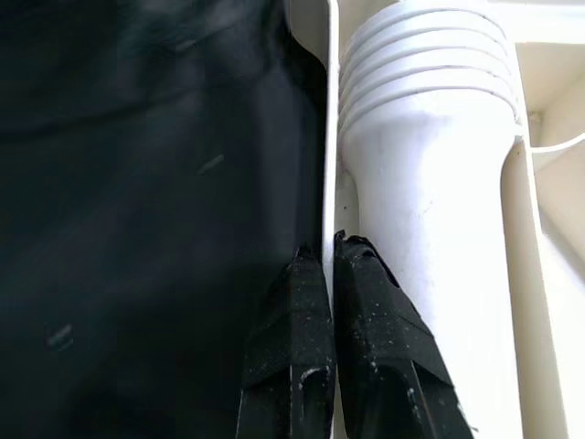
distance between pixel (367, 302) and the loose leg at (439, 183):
0.042 metres.
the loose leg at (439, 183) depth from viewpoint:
0.096 metres.
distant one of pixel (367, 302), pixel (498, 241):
Pixel (498, 241).
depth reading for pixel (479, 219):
0.095 metres.
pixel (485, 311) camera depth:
0.092 metres.
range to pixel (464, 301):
0.092 metres.
